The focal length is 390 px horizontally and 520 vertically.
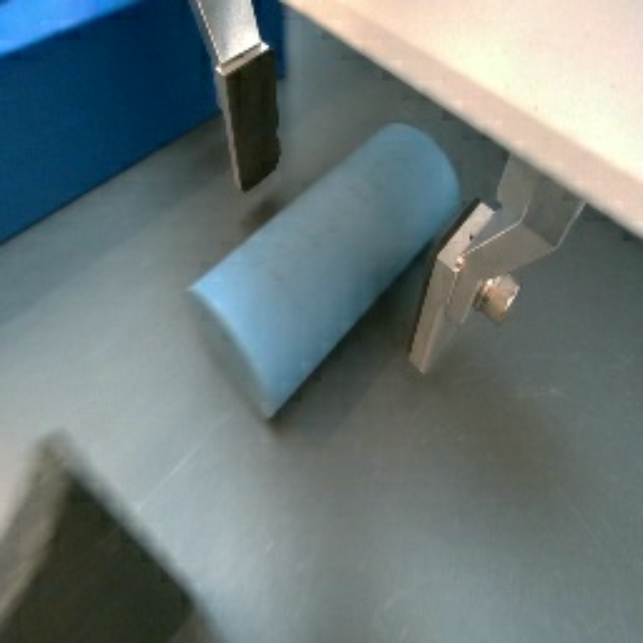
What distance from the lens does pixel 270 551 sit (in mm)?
112

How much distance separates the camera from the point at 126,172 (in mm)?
184

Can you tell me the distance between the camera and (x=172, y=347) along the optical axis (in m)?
0.142

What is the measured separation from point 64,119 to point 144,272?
5.6 cm

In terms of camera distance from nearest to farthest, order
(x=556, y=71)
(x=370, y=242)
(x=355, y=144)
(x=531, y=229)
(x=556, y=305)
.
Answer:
1. (x=556, y=71)
2. (x=531, y=229)
3. (x=370, y=242)
4. (x=556, y=305)
5. (x=355, y=144)

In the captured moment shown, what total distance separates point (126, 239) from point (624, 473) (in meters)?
0.194

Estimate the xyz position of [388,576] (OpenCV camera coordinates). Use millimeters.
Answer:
(21, 54, 110)

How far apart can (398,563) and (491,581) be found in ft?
0.087

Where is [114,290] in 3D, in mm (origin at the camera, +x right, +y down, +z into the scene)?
(-78, -9, 153)

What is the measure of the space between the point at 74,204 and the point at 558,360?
206 mm

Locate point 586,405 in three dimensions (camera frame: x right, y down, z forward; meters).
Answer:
(0.095, 0.022, 0.136)

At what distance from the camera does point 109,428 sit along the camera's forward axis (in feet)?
0.417

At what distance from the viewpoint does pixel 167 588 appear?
0.085 m

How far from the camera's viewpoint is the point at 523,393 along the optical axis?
138 mm

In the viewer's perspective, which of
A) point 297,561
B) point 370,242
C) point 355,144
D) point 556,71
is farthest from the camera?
point 355,144

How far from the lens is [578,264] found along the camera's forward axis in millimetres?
166

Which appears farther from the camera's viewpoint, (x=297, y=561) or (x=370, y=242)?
(x=370, y=242)

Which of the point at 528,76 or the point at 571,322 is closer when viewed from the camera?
the point at 528,76

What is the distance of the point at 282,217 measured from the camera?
135mm

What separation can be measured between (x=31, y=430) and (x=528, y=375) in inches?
6.71

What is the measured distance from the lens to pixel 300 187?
183mm

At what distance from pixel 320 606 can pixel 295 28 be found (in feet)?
0.811

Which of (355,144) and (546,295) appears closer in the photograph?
(546,295)
